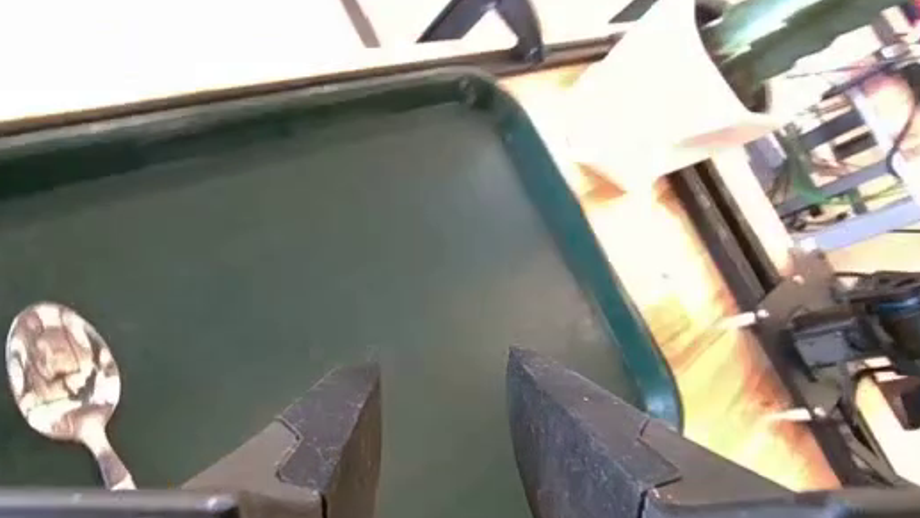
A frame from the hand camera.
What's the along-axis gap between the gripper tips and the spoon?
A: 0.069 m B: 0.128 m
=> B
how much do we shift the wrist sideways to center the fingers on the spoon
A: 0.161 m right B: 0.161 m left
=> B
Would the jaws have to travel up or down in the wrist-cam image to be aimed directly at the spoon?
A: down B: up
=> A
